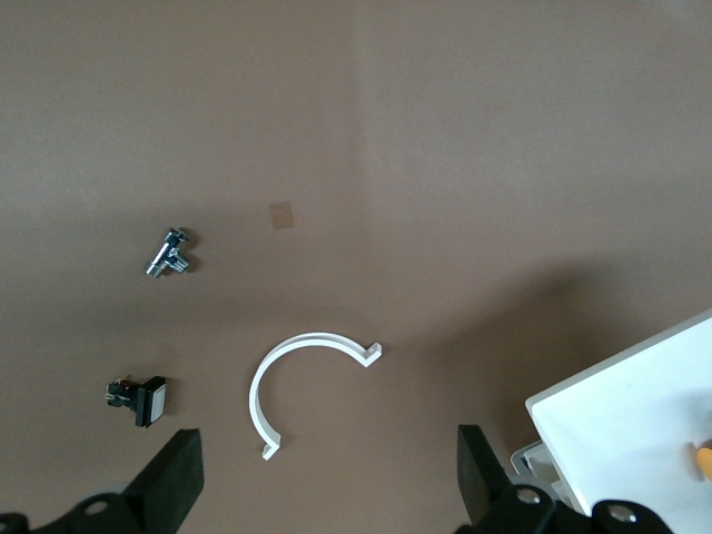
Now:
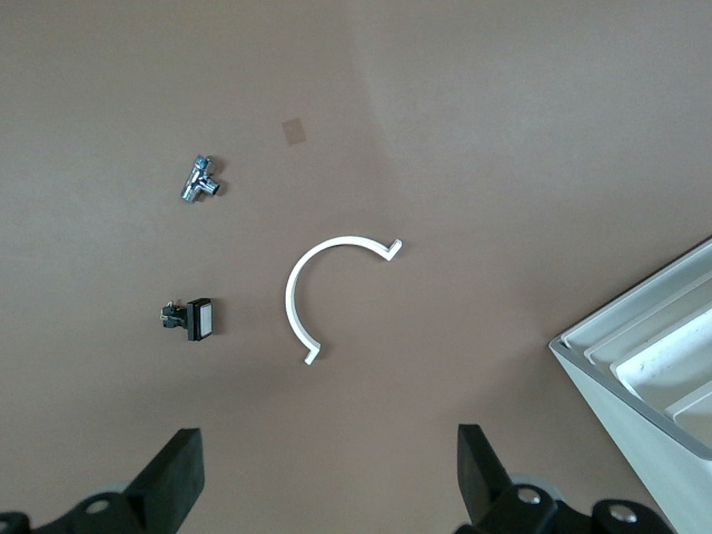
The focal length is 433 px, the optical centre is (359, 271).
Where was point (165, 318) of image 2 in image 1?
[110, 397]
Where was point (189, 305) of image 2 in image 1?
[141, 389]
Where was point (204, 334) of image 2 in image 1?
[153, 419]
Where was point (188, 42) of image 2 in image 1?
[172, 98]
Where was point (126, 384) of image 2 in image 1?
[57, 456]
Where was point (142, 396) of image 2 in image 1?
[75, 470]
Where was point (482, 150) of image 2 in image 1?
[478, 264]
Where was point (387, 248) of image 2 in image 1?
[366, 352]
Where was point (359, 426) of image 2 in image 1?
[310, 518]
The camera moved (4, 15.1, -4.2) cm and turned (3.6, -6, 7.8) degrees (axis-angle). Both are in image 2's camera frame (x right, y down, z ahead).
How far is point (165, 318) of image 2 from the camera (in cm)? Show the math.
In image 1: (110, 397)
Lens distortion: small
With the camera's turn undone = (110, 397) rotated by (-3.6, 6, -7.8) degrees = (182, 449)
Parallax in y = 449 - 318 = 131 px
Pixels from centre = 449 - 271 = 178 px
Depth = (focal length × move down - pixels from centre × move ahead) / parallax = (433 × 15.1 - 178 × (-4.2)) / 131 = (6538.3 - (-747.6)) / 131 = 7285.9 / 131 = 55.6 cm
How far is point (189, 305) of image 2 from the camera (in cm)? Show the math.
In image 1: (141, 389)
Lens distortion: small
With the camera's turn undone = (141, 389) rotated by (-3.6, 6, -7.8) degrees = (210, 438)
Parallax in y = 438 - 305 = 133 px
Pixels from centre = 438 - 271 = 167 px
Depth = (focal length × move down - pixels from centre × move ahead) / parallax = (433 × 15.1 - 167 × (-4.2)) / 133 = (6538.3 - (-701.4)) / 133 = 7239.7 / 133 = 54.4 cm
